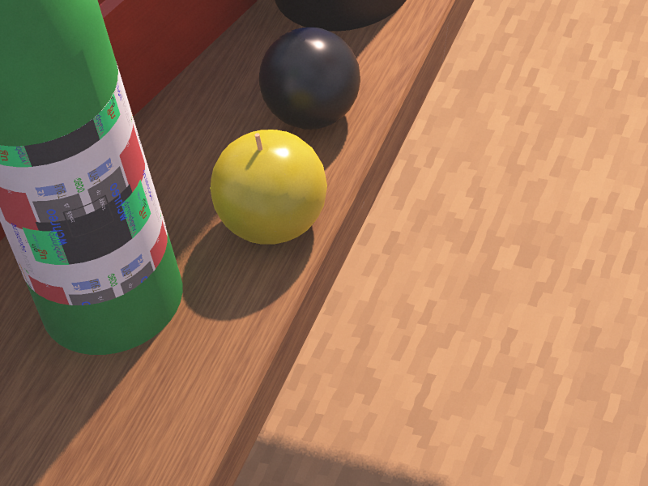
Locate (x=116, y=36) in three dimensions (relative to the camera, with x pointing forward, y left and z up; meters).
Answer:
(0.871, 0.116, 0.116)

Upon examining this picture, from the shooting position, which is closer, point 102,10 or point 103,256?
point 103,256

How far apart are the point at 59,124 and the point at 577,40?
1329 mm

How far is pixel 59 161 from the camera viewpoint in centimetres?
69.3

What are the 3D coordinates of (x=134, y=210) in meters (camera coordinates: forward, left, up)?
(0.741, 0.090, 0.016)

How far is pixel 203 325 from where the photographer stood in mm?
798

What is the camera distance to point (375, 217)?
176.6 cm

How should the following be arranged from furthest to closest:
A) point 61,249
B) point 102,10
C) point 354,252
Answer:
point 354,252 > point 102,10 > point 61,249

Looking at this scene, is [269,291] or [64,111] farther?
[269,291]

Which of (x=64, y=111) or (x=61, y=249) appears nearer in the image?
(x=64, y=111)

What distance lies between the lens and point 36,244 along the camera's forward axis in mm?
734

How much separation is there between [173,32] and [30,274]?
0.697ft

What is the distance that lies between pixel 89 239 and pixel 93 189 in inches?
1.19

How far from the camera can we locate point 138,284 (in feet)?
2.52

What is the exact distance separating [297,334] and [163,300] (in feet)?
0.24

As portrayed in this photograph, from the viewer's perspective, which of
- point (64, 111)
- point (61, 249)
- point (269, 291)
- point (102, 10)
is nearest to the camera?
point (64, 111)

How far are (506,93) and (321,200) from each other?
1098 mm

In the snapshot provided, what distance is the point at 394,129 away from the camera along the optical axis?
88.7 centimetres

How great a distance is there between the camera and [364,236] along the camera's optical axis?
1748 millimetres

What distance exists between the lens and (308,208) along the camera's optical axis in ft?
2.62

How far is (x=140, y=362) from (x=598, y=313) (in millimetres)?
927

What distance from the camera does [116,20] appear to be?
86.6 centimetres

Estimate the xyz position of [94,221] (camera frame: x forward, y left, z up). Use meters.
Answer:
(0.725, 0.107, 0.010)
